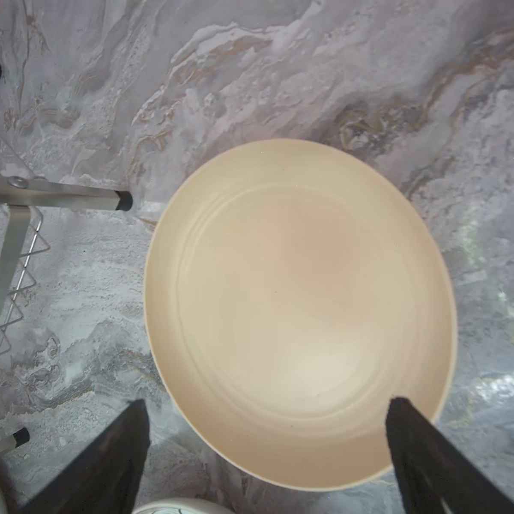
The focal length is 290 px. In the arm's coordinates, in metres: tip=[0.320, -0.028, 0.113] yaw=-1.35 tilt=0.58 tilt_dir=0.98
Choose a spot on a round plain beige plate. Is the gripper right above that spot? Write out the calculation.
Round plain beige plate: at (299, 304)
Going straight down, the gripper lands at: (328, 324)
Error right in the picture ≈ -0.019 m
Error up in the picture ≈ 0.010 m
Picture right, in the arm's axes = (cos(yaw), sin(yaw)) = (cos(-1.35), sin(-1.35)) = (0.219, -0.976)
Picture up, in the arm's axes = (-sin(yaw), cos(yaw)) = (0.976, 0.219)
Move = error right × picture right + error up × picture up = -0.019 × (0.219, -0.976) + 0.010 × (0.976, 0.219) = (0.006, 0.021) m
Target = tip + move = (0.320, -0.028) + (0.006, 0.021) = (0.326, -0.007) m
Distance to move = √(0.006² + 0.021²) = 0.022 m
Lined up (within 0.02 m)? 0.022 ≥ 0.02, so no
